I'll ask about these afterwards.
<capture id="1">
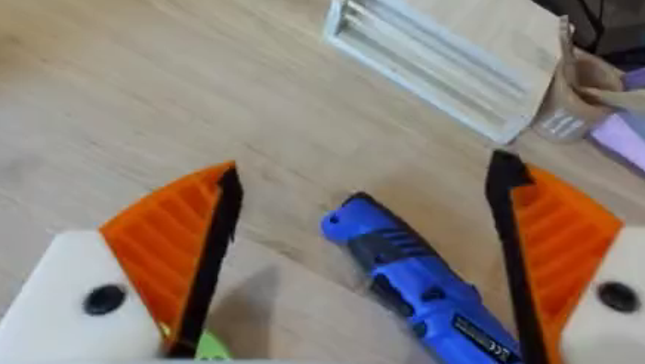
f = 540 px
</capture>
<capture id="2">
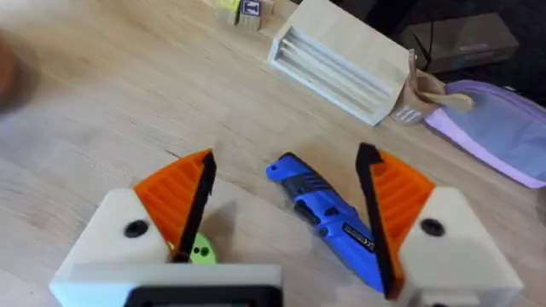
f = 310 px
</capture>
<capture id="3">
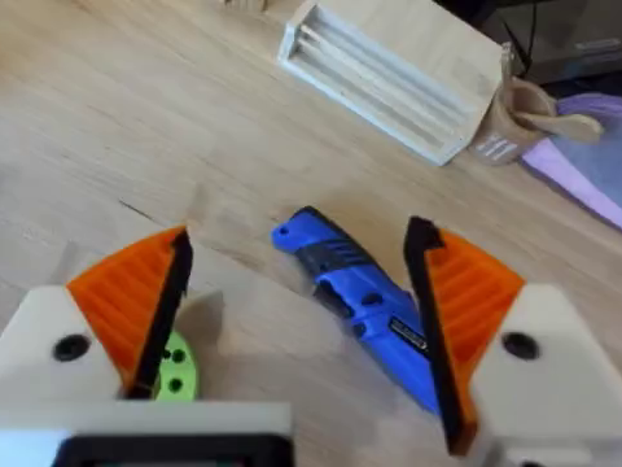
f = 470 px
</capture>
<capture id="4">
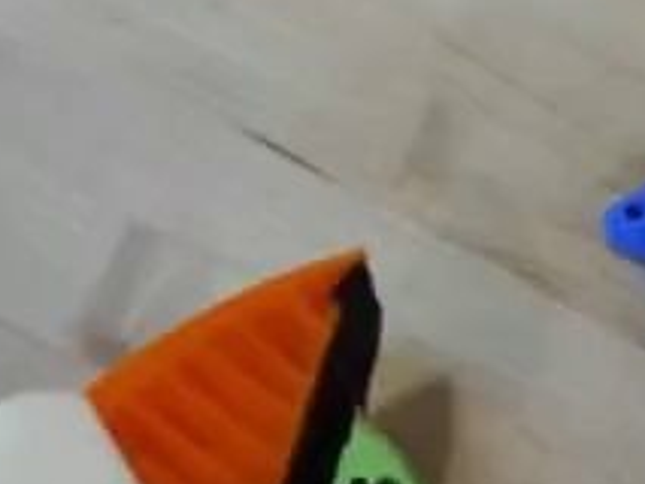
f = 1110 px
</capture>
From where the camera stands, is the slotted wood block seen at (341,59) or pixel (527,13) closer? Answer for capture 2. The slotted wood block seen at (341,59).
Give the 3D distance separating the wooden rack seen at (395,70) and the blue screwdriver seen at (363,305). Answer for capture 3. About 21.1cm.
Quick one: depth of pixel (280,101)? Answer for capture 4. About 39.2cm.
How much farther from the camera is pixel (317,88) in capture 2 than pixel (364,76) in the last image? 6.0cm.
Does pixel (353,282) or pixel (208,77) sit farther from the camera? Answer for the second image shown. Pixel (208,77).
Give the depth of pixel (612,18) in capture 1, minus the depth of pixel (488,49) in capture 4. 115.2cm.
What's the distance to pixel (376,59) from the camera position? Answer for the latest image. About 39.5cm.
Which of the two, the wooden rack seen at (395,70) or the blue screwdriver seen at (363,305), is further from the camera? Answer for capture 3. The wooden rack.
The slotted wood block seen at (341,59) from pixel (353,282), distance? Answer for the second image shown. About 28.8cm.
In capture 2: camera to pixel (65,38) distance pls About 41.1cm.
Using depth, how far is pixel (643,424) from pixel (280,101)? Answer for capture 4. About 16.5cm.
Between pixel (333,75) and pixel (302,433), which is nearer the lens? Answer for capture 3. Pixel (302,433).
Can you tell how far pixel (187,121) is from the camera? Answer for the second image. About 40.2cm.
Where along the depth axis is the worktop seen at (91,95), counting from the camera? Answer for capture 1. About 41.5cm.
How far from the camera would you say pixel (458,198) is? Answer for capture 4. About 38.0cm.
